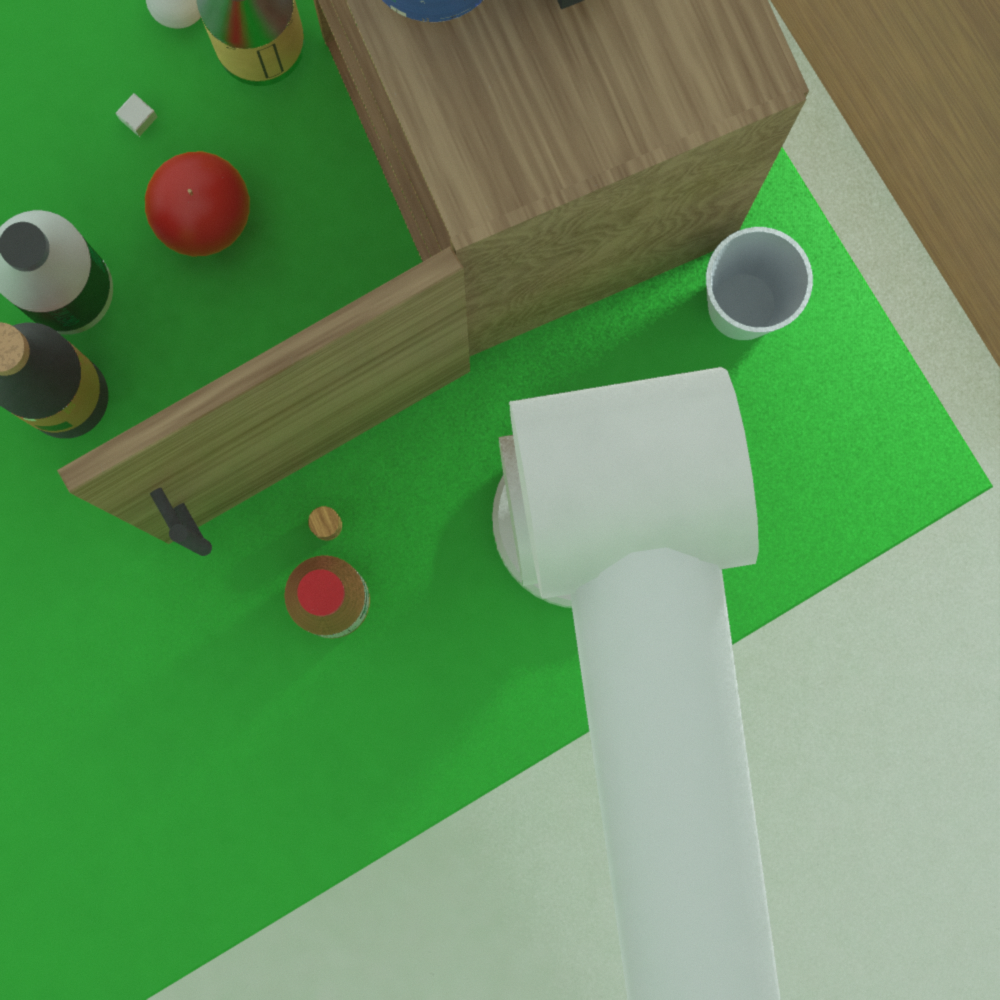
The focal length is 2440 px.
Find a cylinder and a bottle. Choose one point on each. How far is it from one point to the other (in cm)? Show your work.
Cylinder: pixel (325, 523), depth ≈ 166.8 cm
Bottle: pixel (53, 272), depth ≈ 158.0 cm
Gap across the image ≈ 23.5 cm
Depth gap = 166.8 - 158.0 = 8.8 cm
Distance = √(gap across the image² + depth gap²) = √(23.5² + 8.8²) = 25.1 cm
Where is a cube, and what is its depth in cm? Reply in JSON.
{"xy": [136, 115], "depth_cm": 170.7}
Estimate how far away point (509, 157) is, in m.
1.31
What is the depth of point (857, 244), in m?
2.47
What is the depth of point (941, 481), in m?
1.71
